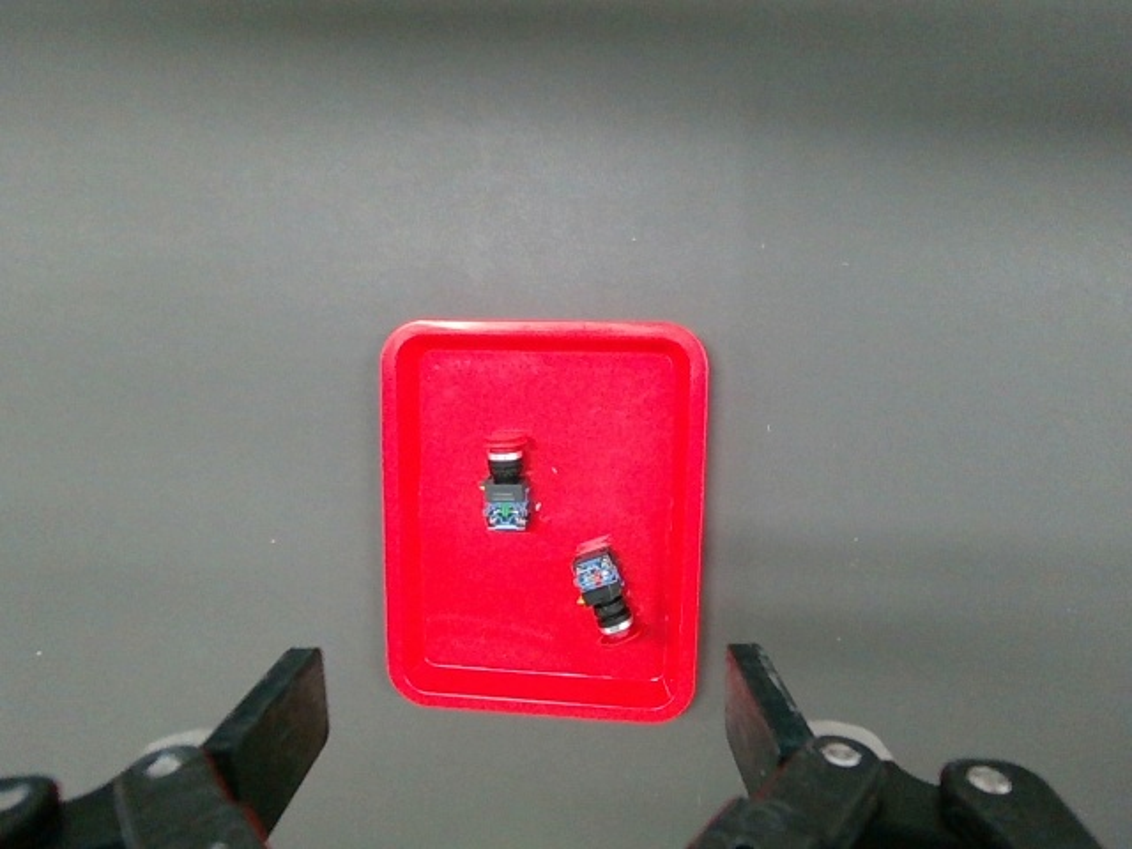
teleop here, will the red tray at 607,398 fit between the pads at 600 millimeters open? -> Yes
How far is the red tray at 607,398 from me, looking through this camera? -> Around 572 millimeters
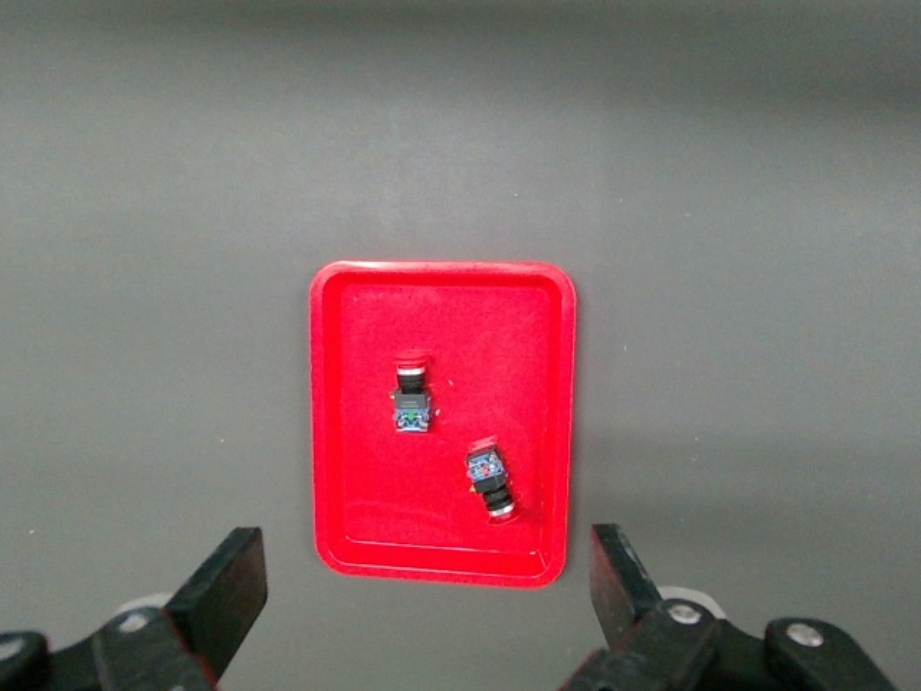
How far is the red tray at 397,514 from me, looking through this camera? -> Around 611 millimeters
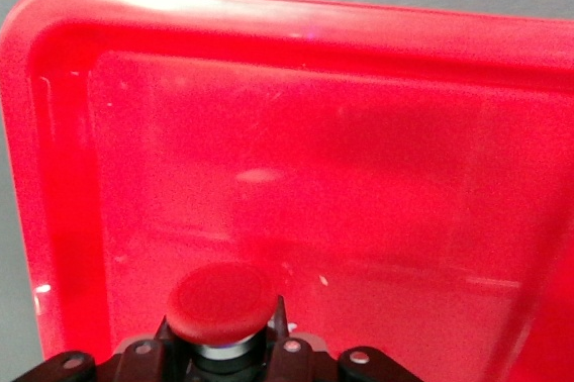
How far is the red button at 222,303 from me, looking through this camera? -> Around 130 millimeters
